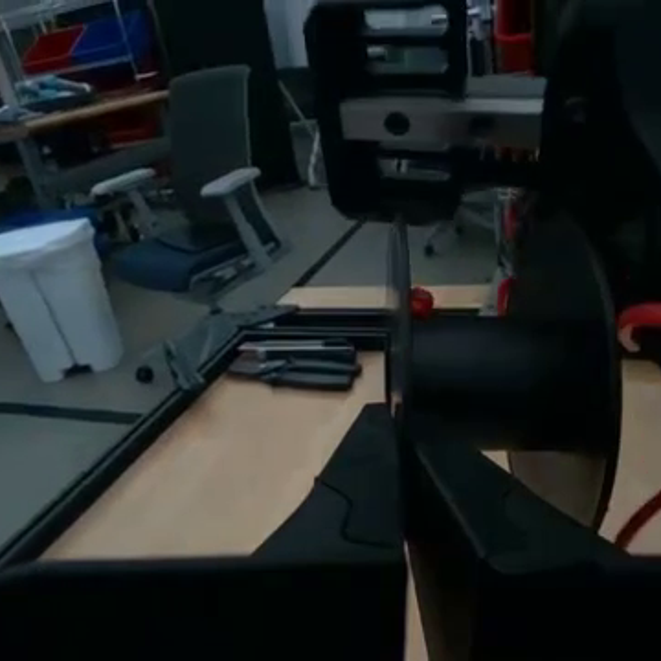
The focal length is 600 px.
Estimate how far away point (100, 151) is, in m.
3.644
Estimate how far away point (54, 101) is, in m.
3.506
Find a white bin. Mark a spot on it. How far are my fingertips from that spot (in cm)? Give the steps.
Where the fingertips would meet: pixel (409, 439), depth ≈ 11.0 cm
White bin: pixel (39, 259), depth ≈ 223.4 cm
Forward = object depth - fingertip depth = 223.4 - 11.0 = 212.4 cm
Right of the fingertips ≈ -120.1 cm
Down from the fingertips ≈ -30.6 cm
Distance = √(forward² + right² + down²) = √(212.4² + (-120.1)² + (-30.6)²) = 245.9 cm
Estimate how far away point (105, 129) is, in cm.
365.2
